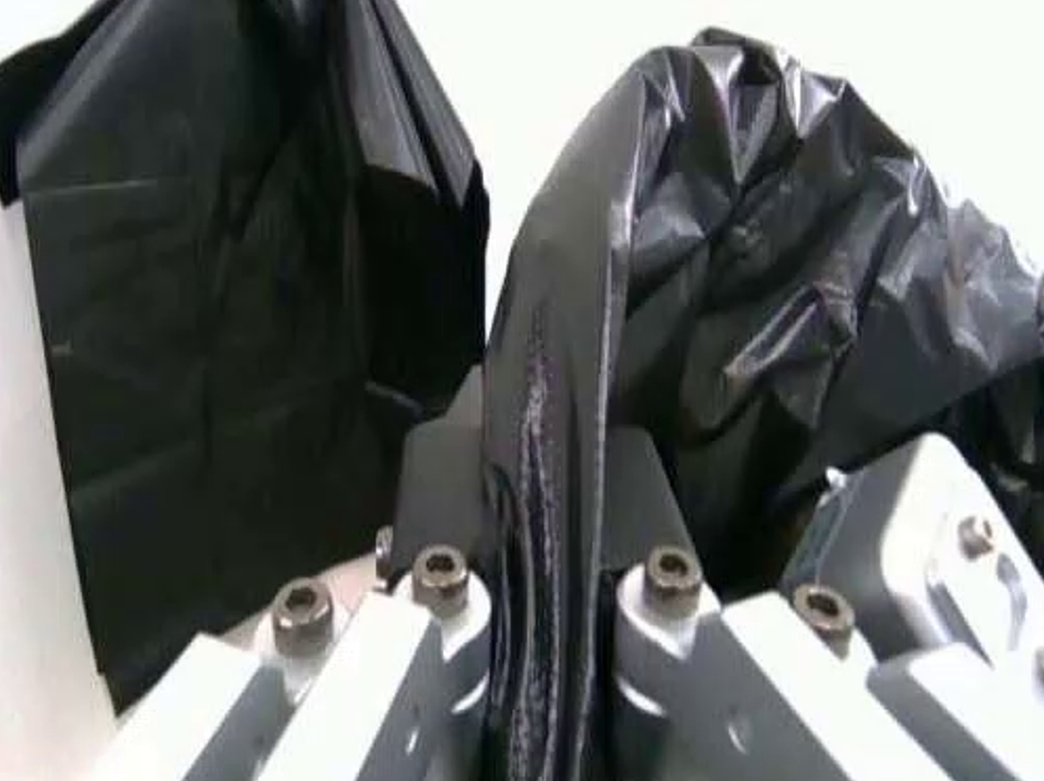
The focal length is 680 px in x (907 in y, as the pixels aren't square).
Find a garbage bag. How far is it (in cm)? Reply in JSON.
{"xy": [238, 164], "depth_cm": 40.4}
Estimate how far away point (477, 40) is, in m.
0.500
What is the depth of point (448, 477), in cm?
11.7
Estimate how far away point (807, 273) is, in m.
0.152
